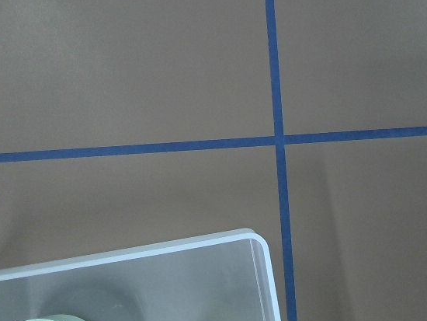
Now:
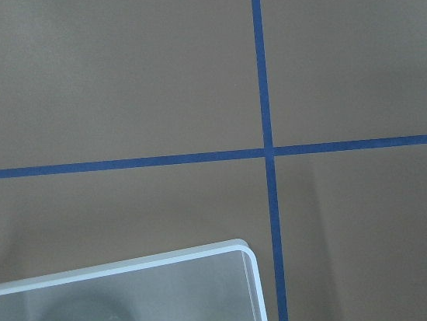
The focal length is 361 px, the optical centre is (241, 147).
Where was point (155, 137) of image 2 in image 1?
[163, 123]
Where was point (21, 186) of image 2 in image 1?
[24, 170]
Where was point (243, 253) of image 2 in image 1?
[253, 242]
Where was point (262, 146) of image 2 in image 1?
[272, 134]
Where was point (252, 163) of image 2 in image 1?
[262, 151]
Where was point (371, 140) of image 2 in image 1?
[385, 130]
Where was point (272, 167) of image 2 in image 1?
[283, 156]
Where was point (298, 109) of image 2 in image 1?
[310, 96]
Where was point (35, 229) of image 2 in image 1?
[38, 215]
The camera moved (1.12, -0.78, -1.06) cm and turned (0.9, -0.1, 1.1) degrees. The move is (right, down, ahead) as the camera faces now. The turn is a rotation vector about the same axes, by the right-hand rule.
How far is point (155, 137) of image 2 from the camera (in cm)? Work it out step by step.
In image 1: (163, 123)
Lens distortion: small
With the camera's turn undone = (163, 123) rotated by (-0.9, 0.1, -1.1) degrees = (163, 130)
Shift in x = 163 - 155 = 8 px, too small to triangulate
Depth by eye ≈ 40.8 cm
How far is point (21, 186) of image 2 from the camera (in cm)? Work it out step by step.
In image 1: (24, 170)
Lens distortion: small
With the camera's turn undone = (24, 170) rotated by (-0.9, 0.1, -1.1) degrees = (25, 180)
Shift in y = 180 - 186 = -6 px, too small to triangulate
Depth by eye ≈ 40.7 cm
